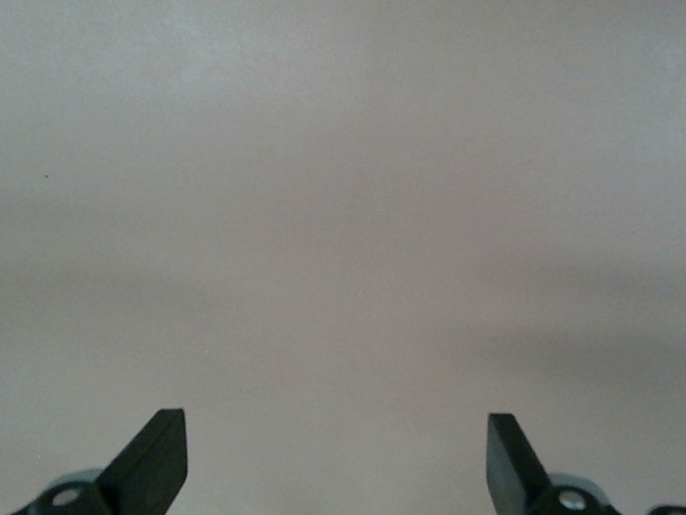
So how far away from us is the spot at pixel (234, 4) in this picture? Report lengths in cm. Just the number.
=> 51.1
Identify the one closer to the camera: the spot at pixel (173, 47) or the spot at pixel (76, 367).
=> spot at pixel (173, 47)
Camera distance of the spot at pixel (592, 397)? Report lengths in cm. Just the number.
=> 55.2
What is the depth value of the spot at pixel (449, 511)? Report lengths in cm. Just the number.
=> 61.4
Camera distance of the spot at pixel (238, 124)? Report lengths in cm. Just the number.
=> 54.0
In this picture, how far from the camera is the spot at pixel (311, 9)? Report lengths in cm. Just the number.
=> 50.0
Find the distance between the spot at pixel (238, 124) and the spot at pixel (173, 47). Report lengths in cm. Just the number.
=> 10.2
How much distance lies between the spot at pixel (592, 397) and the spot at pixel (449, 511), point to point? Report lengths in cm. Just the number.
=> 21.8
